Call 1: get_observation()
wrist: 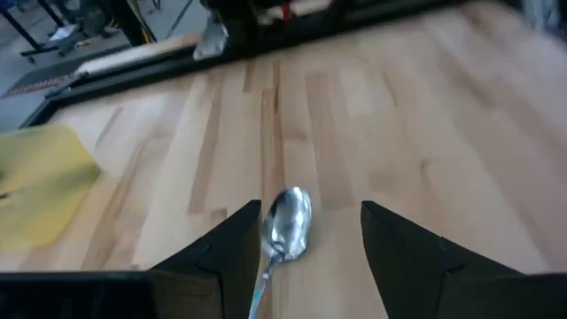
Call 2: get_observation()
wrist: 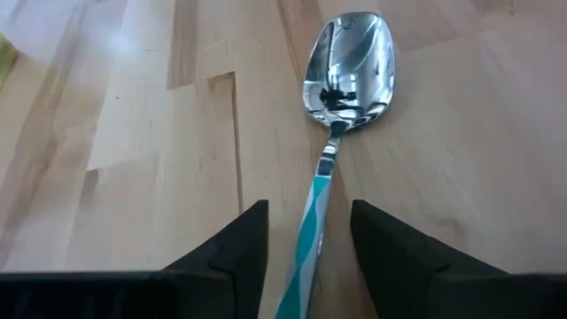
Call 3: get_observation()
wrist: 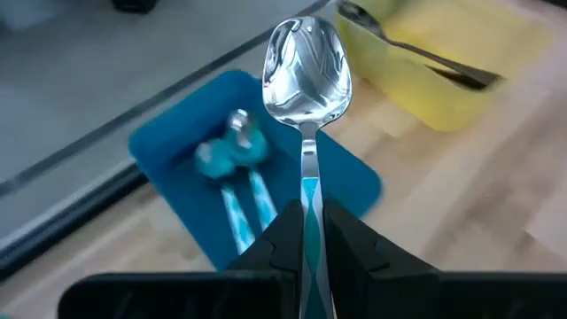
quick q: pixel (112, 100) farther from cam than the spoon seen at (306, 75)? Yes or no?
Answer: Yes.
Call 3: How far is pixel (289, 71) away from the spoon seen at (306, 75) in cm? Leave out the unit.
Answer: 0.8
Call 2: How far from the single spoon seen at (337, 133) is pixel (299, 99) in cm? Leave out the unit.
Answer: 3.0
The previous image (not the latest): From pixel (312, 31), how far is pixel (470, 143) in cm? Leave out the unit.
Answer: 9.8
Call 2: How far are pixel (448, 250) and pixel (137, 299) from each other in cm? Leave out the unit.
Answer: 6.5
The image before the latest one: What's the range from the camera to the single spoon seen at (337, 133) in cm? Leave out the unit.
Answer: 11.4
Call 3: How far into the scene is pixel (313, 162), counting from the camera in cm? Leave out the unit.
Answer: 11.4
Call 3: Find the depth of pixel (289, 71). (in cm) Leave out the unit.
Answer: 12.9
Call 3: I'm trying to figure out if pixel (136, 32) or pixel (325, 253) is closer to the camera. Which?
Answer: pixel (325, 253)
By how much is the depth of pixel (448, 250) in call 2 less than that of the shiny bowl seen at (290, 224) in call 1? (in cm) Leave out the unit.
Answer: 15.8
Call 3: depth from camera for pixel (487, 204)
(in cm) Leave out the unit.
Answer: 25.6
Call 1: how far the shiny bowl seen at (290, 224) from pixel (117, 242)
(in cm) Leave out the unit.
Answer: 17.6
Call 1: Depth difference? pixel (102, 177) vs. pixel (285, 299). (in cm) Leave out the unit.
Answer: 14.6
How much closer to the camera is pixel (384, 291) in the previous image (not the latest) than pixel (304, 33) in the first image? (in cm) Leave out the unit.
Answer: 35.2
